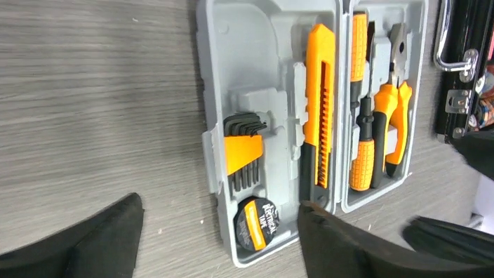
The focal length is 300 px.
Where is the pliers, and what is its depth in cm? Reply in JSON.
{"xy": [391, 100], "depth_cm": 29.1}
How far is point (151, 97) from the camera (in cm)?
19.2
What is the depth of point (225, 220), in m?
0.230
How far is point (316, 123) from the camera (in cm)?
24.9
